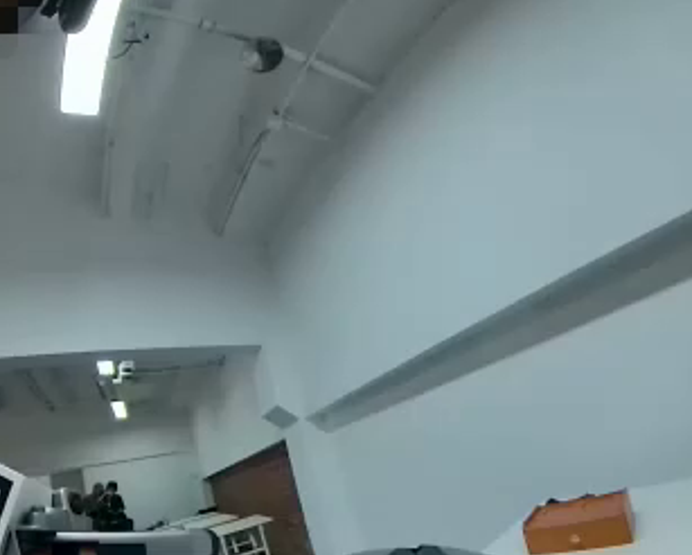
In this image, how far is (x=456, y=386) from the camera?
1530 millimetres

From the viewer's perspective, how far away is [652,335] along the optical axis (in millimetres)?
828

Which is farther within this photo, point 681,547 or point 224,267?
point 224,267

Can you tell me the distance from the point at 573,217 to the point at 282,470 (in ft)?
11.784

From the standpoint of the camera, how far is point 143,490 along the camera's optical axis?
5.150m

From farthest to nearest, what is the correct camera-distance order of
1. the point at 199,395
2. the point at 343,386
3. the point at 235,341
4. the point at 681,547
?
the point at 199,395 → the point at 235,341 → the point at 343,386 → the point at 681,547

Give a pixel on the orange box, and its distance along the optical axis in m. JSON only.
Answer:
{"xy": [580, 524], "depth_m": 0.463}

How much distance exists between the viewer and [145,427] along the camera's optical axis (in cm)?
578.5

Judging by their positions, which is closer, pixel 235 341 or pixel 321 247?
pixel 321 247

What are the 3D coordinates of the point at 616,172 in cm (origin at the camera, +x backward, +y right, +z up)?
(-88.6, 80.7, 38.7)

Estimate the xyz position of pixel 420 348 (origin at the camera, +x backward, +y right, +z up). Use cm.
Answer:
(-155.5, 34.6, -32.7)

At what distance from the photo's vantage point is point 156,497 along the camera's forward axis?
5163mm

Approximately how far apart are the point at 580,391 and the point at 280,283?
99.50 inches

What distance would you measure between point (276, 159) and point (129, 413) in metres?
5.829

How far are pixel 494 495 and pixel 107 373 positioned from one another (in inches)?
210.61

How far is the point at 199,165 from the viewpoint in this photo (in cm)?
269.1

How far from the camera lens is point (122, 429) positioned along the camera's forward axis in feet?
18.378

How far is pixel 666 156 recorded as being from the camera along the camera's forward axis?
75.5 cm
